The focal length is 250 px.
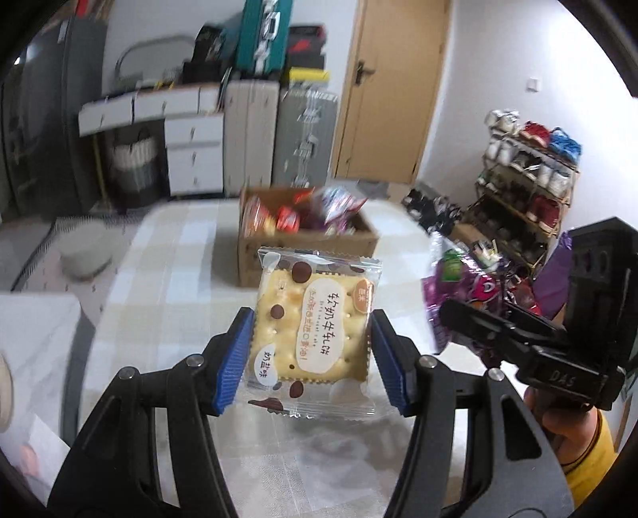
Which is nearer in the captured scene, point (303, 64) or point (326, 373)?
point (326, 373)

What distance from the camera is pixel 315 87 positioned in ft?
4.923

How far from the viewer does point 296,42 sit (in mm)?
1237

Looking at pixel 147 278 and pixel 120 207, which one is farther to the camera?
pixel 120 207

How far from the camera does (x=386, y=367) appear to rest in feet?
0.291

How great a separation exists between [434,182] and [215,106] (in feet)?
7.903

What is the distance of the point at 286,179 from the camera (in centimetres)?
169.9

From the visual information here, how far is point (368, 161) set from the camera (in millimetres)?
2400

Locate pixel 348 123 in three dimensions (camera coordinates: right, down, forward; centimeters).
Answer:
(34.9, -120.4, 208.7)

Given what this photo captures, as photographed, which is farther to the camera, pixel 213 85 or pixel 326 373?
pixel 213 85

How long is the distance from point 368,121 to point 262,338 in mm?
2462

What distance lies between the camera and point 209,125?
52.66 inches

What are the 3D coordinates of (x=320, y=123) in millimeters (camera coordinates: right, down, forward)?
(58, -857, 1493)

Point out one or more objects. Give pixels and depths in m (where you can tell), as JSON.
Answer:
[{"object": "open cardboard box", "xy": [302, 247]}, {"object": "shoe rack", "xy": [530, 175]}, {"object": "yellow sleeve", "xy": [596, 467]}, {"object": "round stool", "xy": [83, 250]}, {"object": "checked table", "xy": [167, 255], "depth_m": 0.445}, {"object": "purple bag", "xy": [458, 287]}]

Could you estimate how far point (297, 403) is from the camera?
0.346 feet

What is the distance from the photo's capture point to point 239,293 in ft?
1.327

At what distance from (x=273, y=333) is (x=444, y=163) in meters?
2.870

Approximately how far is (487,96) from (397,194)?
4.917ft
